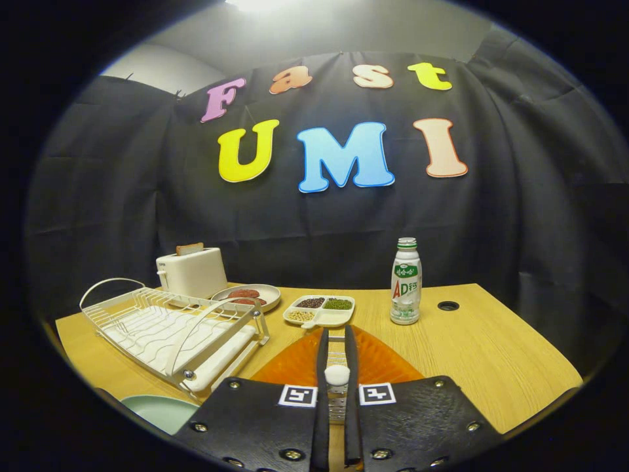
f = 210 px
the toaster at [191, 271] distance from lens - 54.1 cm
the bottle at [405, 282] distance from lens - 36.2 cm
the dish rack at [173, 331] distance from lens - 34.3 cm
the bench at [491, 347] distance from lens - 20.7 cm
the divided snack tray at [318, 311] distance from lens - 46.0 cm
the point at [452, 255] distance from lens - 63.6 cm
closest to lens, the point at [397, 273] or the point at [444, 193] - the point at [397, 273]
more distant: the point at [388, 328] or the point at [325, 248] - the point at [325, 248]
